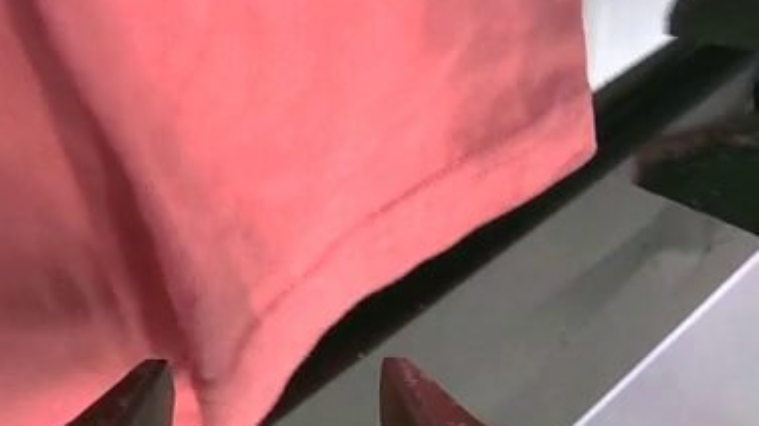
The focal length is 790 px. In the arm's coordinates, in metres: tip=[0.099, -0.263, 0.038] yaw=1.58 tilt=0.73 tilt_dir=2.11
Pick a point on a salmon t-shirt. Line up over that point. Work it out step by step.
Salmon t-shirt: pixel (29, 93)
Where the gripper would land: (215, 316)
Offset right in the picture ≈ -0.028 m
Offset up in the picture ≈ 0.051 m
Picture right, in the arm's axes = (cos(yaw), sin(yaw)) = (cos(1.58), sin(1.58)) = (-0.009, 1.000)
Picture up, in the arm's axes = (-sin(yaw), cos(yaw)) = (-1.000, -0.009)
Move = offset right × picture right + offset up × picture up = -0.028 × (-0.009, 1.000) + 0.051 × (-1.000, -0.009) = (-0.051, -0.028) m
Target = tip + move = (0.099, -0.263) + (-0.051, -0.028) = (0.048, -0.291) m
Length of the move = √((-0.051)² + (-0.028)²) = 0.058 m
Already lined up (within 0.02 m)? 0.058 ≥ 0.02, so no
